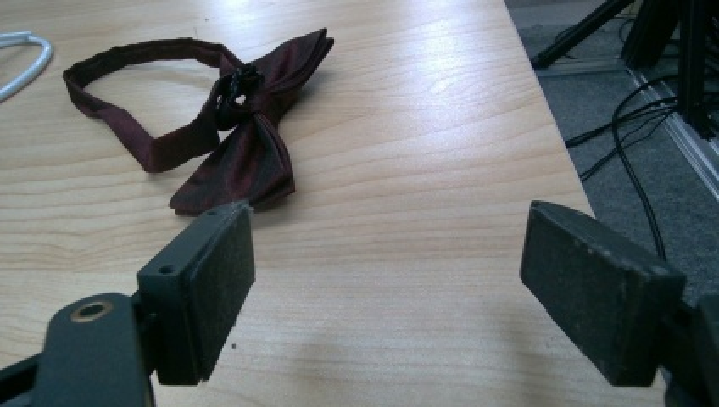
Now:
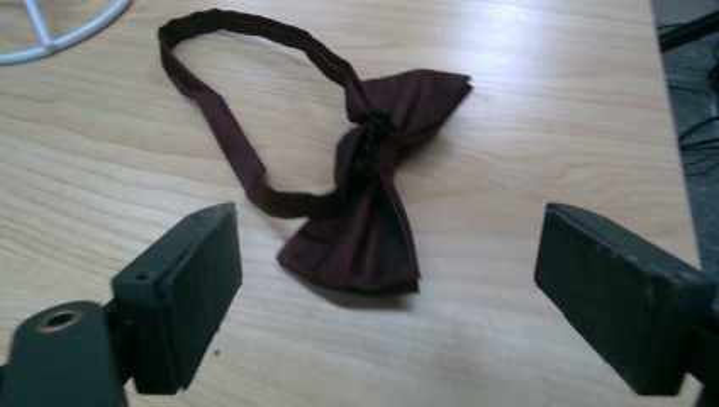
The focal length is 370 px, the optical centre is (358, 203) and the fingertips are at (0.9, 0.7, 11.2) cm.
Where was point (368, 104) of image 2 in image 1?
[236, 64]
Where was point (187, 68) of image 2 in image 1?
[93, 96]
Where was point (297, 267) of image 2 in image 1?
[186, 208]
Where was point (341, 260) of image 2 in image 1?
[222, 184]
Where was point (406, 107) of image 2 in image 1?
[277, 66]
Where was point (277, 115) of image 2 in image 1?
[175, 111]
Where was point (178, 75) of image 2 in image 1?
[85, 103]
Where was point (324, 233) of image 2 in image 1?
[212, 175]
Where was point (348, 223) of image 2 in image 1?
[229, 156]
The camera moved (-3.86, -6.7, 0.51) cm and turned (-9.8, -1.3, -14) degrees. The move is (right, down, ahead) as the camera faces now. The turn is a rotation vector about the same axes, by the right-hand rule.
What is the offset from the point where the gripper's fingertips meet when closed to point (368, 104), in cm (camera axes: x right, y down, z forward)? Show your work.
Match in image 1: (236, 64)
Lens distortion: small
Corrected for the turn = (236, 64) rotated by (9.8, 1.3, 14) degrees = (283, -40)
Disparity in y = -40 - 104 = -144 px
Pixels from centre = -40 - 203 = -243 px
Depth = (focal length * move down - pixels from centre * move ahead) / disparity = (370 * (-6.7) - (-243) * 0.51) / (-144) = (-2479 - (-123.93)) / (-144) = -2355.07 / (-144) = 16.4 cm
Right of the camera = (x - centre x) * depth / focal length = (368 - 358) * 16.4 / 370 = 0.4 cm
Down from the camera = (y - centre y) * depth / focal length = (104 - 203) * 16.4 / 370 = -4.4 cm
From the fingertips = (right, down, depth) - fingertips = (0.4, -4.4, 16.4) - (0.9, 0.7, 11.2) = (-0.5, -5.1, 5.2) cm
Between the fingers? no
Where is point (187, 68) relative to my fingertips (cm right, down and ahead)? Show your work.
Match in image 1: (93, 96)
Lens distortion: small
Corrected for the turn = (93, 96) rotated by (9.8, 1.3, 14) degrees = (128, -40)
Disparity in y = -40 - 68 = -108 px
Pixels from centre = -40 - 203 = -243 px
Depth = (focal length * move down - pixels from centre * move ahead) / disparity = (370 * (-6.7) - (-243) * 0.51) / (-108) = (-2479 - (-123.93)) / (-108) = -2355.07 / (-108) = 21.8 cm
Right of the camera = (x - centre x) * depth / focal length = (187 - 358) * 21.8 / 370 = -10.1 cm
Down from the camera = (y - centre y) * depth / focal length = (68 - 203) * 21.8 / 370 = -8.0 cm
From the fingertips = (right, down, depth) - fingertips = (-10.1, -8.0, 21.8) - (0.9, 0.7, 11.2) = (-11.0, -8.7, 10.6) cm
Between the fingers? no
